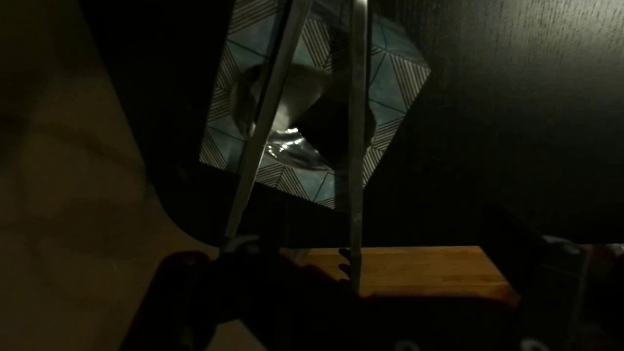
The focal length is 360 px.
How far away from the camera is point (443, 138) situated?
1.196 feet

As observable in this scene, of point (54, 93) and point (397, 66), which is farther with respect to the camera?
point (54, 93)

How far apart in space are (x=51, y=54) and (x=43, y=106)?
0.045m

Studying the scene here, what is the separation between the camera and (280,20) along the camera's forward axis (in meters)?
0.186

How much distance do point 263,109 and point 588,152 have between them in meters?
0.345

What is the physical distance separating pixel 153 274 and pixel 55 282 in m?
0.126

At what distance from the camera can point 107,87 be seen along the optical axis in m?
0.350

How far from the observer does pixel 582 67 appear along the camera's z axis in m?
0.319

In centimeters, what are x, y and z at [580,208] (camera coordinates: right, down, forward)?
(29.3, 3.5, 39.5)

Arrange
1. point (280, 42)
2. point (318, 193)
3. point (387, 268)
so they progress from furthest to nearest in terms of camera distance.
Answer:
point (387, 268) → point (318, 193) → point (280, 42)

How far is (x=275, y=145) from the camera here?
22.8 cm

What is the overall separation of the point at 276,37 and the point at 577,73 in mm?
289

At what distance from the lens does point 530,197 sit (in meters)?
0.392

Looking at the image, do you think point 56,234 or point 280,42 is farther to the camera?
point 56,234

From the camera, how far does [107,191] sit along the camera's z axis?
343 millimetres

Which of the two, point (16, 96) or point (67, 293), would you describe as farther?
point (67, 293)

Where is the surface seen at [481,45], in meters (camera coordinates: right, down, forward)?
(0.147, -0.116, 0.316)

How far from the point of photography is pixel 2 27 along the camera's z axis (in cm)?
24.6

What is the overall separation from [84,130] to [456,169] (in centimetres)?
36.3

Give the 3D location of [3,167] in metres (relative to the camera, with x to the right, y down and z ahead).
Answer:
(-0.211, -0.006, 0.243)

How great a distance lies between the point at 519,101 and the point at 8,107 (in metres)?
0.417

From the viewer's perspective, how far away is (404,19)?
0.310m

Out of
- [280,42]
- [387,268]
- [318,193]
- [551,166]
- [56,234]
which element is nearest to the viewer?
[280,42]
